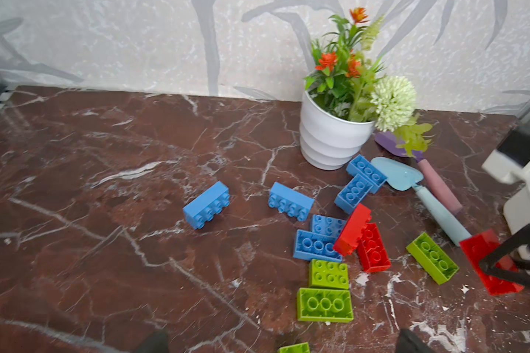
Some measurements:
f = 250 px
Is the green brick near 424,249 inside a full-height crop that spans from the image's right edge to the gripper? yes
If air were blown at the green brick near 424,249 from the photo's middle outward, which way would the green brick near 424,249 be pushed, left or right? right
